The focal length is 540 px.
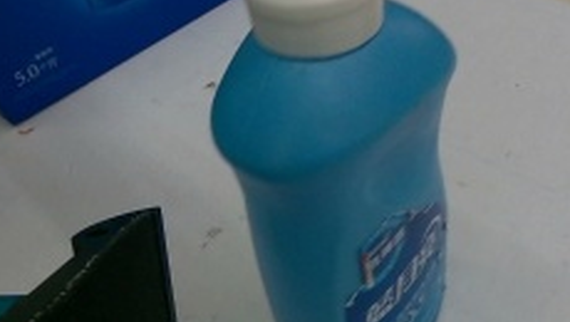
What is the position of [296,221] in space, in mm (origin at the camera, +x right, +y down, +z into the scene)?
(4, 18, 159)

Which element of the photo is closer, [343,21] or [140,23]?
[343,21]

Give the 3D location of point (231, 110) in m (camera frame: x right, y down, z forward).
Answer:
(-0.014, -0.014, 0.154)

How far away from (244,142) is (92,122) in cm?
30.0

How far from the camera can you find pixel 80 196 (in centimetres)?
36.6

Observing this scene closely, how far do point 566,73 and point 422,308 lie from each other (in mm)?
248

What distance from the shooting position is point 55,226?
1.152 ft

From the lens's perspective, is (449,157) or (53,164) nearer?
(449,157)

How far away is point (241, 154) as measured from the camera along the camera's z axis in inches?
5.93

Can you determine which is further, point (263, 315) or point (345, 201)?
point (263, 315)

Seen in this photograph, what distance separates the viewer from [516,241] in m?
0.279

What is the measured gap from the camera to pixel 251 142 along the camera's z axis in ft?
0.487

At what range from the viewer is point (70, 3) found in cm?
42.2

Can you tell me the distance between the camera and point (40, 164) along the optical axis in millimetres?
396

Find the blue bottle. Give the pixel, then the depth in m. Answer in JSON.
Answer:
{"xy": [343, 204], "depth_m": 0.155}

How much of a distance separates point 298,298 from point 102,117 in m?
0.287

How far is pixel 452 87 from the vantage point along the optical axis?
37.9cm

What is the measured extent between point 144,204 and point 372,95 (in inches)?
9.34
